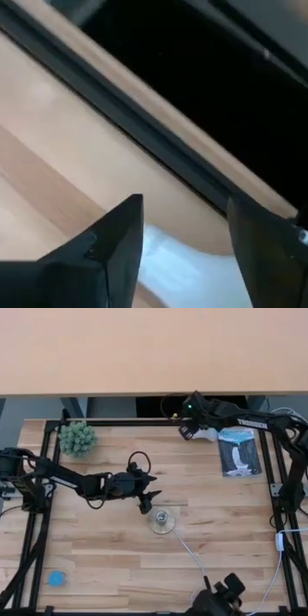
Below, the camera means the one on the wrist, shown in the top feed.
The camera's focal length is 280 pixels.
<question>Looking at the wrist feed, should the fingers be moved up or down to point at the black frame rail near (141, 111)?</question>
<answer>up</answer>
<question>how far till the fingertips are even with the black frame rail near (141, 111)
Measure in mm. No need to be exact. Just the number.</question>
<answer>81</answer>
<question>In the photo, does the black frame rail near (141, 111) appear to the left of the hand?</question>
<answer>yes</answer>
